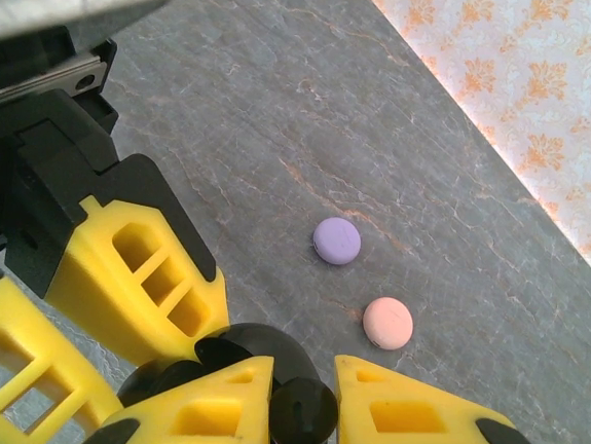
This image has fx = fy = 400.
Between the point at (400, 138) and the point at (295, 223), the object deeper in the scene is the point at (400, 138).
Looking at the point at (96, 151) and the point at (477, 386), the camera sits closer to the point at (96, 151).
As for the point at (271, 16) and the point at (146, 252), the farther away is the point at (271, 16).
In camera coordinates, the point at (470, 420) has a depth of 62 mm.
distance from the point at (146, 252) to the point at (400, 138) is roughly 469 mm
